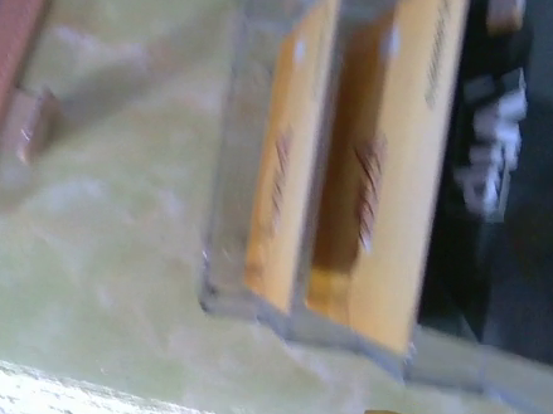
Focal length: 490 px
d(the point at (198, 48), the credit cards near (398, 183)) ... 0.099 m
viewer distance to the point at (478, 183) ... 0.108 m
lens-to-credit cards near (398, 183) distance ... 0.116 m
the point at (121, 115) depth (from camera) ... 0.177 m
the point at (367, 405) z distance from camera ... 0.176 m
